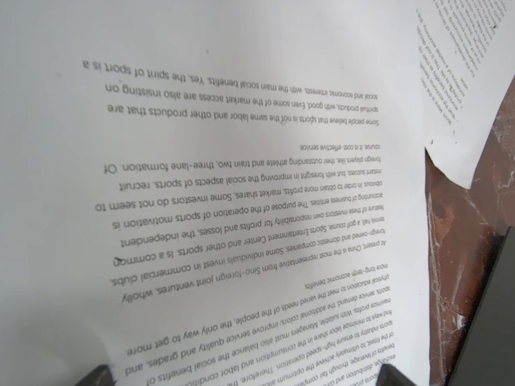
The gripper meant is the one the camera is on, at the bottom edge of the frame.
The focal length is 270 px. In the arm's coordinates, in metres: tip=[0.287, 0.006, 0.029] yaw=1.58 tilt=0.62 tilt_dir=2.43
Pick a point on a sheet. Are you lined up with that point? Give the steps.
Sheet: pixel (195, 134)
Where the gripper would land if it went straight down: (219, 355)
Offset right in the image ~ -0.010 m
Offset up in the image ~ 0.086 m
Image right, in the arm's axes = (cos(yaw), sin(yaw)) = (cos(1.58), sin(1.58)) = (-0.009, 1.000)
Image up, in the arm's axes = (-sin(yaw), cos(yaw)) = (-1.000, -0.009)
Move = offset right * image right + offset up * image up = -0.010 * (-0.009, 1.000) + 0.086 * (-1.000, -0.009) = (-0.086, -0.011) m
New position = tip + move = (0.287, 0.006) + (-0.086, -0.011) = (0.201, -0.005) m
Distance to move = sqrt((-0.086)**2 + (-0.011)**2) = 0.087 m
Lined up (within 0.02 m)? 0.087 >= 0.02, so no
